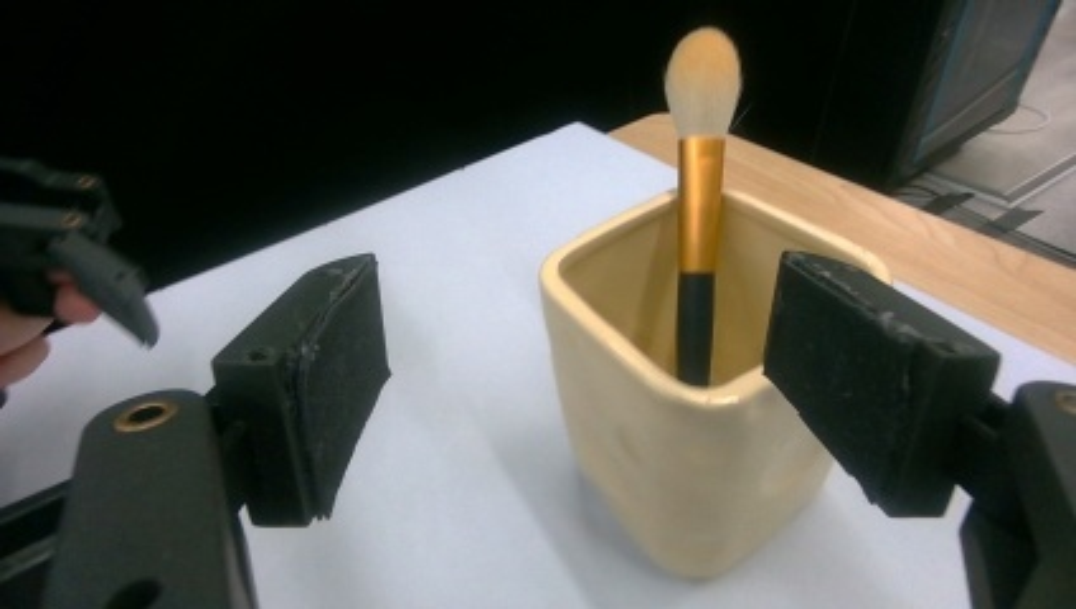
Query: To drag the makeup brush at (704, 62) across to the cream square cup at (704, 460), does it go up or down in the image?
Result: Down.
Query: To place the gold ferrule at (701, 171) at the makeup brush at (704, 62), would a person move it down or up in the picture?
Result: Up.
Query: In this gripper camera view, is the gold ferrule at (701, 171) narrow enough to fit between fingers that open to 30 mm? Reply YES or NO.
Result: YES.
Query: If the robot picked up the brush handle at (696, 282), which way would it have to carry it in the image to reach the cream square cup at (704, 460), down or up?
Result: Down.
